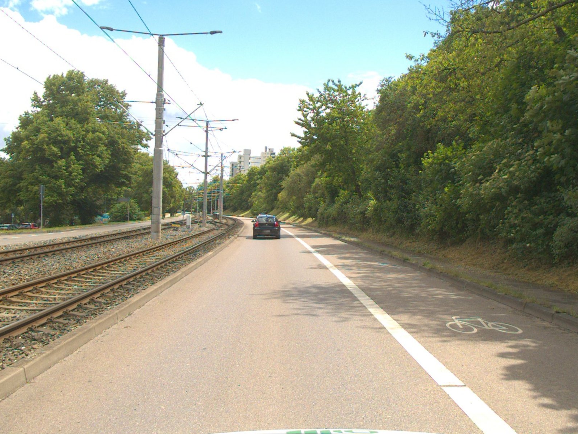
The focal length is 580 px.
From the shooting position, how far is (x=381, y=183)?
28.1m

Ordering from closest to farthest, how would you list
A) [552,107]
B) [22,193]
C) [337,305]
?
[337,305]
[552,107]
[22,193]

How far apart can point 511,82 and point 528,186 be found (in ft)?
10.2

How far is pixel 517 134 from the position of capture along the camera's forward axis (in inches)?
594

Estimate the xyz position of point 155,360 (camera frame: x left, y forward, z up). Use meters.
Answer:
(1.41, 6.20, -1.44)

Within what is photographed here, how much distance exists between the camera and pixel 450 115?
2149cm

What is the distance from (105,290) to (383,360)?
688 cm

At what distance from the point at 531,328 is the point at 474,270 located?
23.0 ft

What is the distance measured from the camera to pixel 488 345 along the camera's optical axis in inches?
276

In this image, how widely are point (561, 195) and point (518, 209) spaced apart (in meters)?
0.96

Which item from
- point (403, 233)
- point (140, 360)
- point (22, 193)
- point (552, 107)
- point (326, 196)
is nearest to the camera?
point (140, 360)

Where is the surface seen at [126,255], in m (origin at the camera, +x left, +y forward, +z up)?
(5.25, 19.06, -1.21)

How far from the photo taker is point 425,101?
23.7 meters

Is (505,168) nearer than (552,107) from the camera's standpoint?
No

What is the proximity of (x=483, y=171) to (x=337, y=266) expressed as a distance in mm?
5089

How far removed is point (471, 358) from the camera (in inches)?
253

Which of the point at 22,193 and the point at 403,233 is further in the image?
the point at 22,193

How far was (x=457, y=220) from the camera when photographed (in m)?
19.7

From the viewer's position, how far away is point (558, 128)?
12.4 m

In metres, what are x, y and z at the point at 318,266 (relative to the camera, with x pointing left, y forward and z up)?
(-0.88, 17.58, -1.42)

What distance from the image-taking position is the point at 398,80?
62.9 feet

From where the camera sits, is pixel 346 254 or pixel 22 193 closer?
pixel 346 254

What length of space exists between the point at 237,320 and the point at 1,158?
160ft
